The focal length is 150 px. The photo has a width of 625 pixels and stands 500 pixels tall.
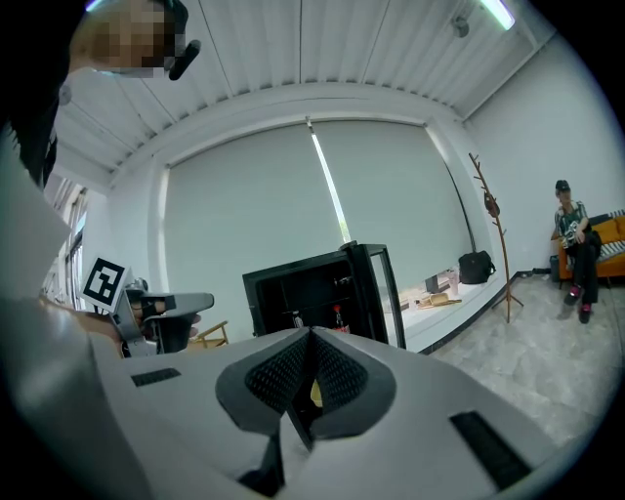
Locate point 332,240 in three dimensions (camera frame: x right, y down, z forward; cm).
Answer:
(16.5, -11.1, 121.2)

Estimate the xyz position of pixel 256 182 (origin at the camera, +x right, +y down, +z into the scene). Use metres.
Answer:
(-0.513, -0.657, 1.223)

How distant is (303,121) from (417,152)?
54.88 inches

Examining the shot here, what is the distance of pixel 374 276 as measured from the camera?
39.9 cm

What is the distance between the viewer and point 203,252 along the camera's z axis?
3.764 ft

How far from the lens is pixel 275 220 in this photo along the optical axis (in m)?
1.202

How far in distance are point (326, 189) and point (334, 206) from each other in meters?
0.171

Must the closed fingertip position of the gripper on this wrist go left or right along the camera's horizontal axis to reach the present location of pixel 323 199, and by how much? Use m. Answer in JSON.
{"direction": "right", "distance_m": 0.103}

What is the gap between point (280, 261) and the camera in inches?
46.31

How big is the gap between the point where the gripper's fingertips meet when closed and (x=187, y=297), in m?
0.175

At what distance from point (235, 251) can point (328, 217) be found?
32.91 inches

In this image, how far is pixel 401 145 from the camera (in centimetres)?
135.7

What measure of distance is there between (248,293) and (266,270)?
0.095 meters

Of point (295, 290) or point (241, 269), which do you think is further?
point (241, 269)

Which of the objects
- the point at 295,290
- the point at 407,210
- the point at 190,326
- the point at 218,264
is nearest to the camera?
the point at 190,326

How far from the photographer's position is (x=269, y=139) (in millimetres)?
1271

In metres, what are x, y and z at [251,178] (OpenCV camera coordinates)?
(-0.566, -0.703, 1.224)

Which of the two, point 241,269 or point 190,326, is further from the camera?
point 241,269

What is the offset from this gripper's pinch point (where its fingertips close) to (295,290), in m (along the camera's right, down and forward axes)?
(-0.084, 0.140, 0.661)

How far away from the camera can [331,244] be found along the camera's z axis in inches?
47.62

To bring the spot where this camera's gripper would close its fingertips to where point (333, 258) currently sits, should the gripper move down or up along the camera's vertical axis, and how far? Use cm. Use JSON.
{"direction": "up", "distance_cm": 4.0}

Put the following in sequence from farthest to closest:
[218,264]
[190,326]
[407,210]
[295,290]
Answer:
[407,210], [218,264], [295,290], [190,326]

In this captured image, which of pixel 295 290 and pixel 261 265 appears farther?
pixel 261 265

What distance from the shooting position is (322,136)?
129.4cm

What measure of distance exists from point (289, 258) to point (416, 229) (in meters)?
1.238

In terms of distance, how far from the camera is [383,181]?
4.220 ft

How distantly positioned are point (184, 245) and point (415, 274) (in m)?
2.204
